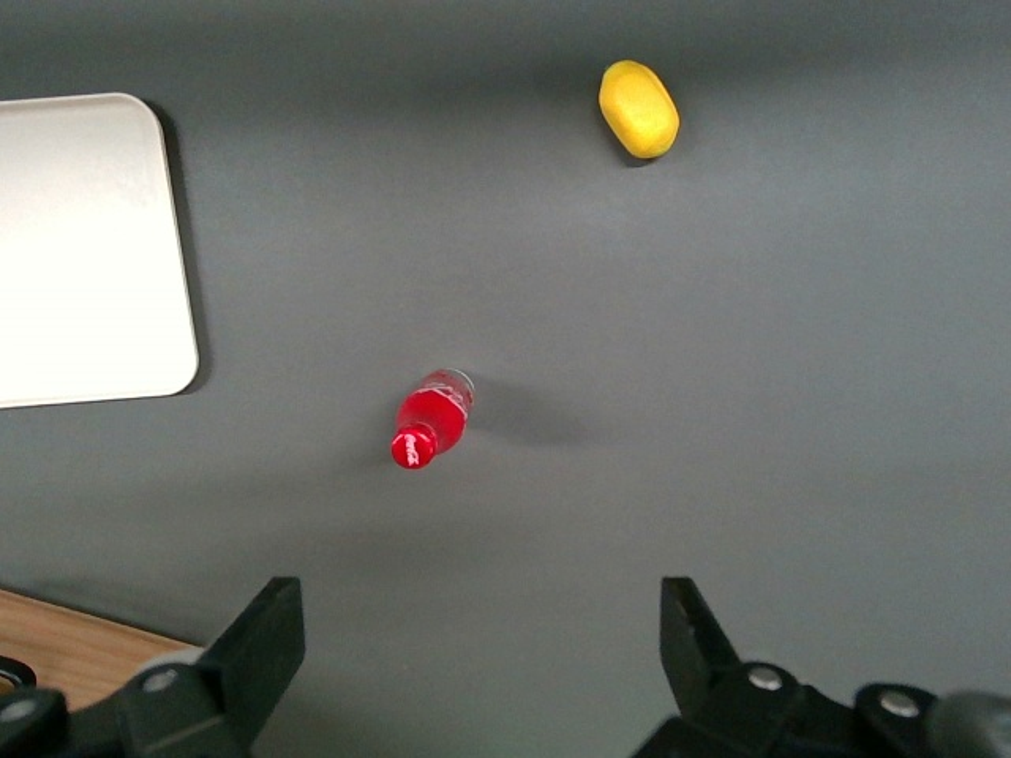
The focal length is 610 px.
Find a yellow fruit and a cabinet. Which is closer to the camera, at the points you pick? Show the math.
Yellow fruit: at (638, 108), depth ≈ 49.1 cm
Cabinet: at (65, 656), depth ≈ 55.5 cm
Compare the depths: 49.1 < 55.5
Closer: yellow fruit
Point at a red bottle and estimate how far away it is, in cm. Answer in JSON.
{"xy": [432, 422], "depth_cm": 42.5}
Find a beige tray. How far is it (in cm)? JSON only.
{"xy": [78, 251], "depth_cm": 55.9}
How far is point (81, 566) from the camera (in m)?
0.609
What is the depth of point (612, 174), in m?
0.549
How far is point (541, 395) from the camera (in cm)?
58.2
